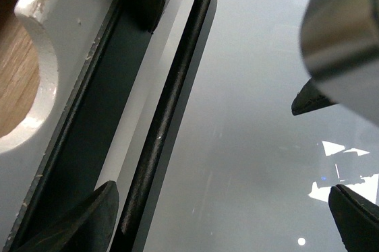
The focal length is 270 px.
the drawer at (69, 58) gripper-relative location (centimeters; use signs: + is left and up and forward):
[+5.1, +4.7, +1.2]
